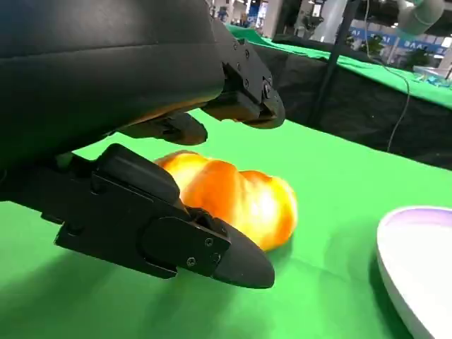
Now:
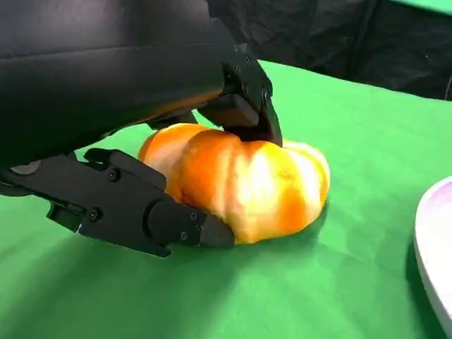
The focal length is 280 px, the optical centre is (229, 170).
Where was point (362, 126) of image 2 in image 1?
[325, 167]
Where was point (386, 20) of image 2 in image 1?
[342, 83]
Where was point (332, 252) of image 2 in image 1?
[308, 262]
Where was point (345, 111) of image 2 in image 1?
[310, 154]
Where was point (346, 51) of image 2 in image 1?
[308, 104]
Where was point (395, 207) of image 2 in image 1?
[355, 232]
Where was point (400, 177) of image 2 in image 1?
[357, 209]
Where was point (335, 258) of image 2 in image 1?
[310, 267]
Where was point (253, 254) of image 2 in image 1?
hidden
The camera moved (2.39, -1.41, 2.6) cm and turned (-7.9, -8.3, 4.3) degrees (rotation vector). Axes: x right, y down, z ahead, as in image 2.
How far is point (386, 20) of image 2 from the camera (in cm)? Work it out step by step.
Same point in image 1: (342, 83)
Lens distortion: small
With the camera's turn undone = (342, 83) rotated by (7.9, 8.3, -4.3) degrees = (392, 19)
Shift in x = 392 − 386 = 6 px, too small to triangulate
Depth by eye ≈ 68.3 cm
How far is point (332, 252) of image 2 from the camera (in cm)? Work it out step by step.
Same point in image 1: (308, 262)
Lens distortion: small
With the camera's turn undone = (308, 262) rotated by (7.9, 8.3, -4.3) degrees = (356, 217)
Shift in y = 217 − 252 = -35 px
Pixels from centre = 217 − 170 = 47 px
Depth = (focal length × move down − pixels from centre × move ahead) ÷ shift = (280 × (-1.41) − 47 × 2.6) ÷ (-35) = (-394.8 − 122.2) ÷ (-35) = -517 ÷ (-35) = 14.8 cm
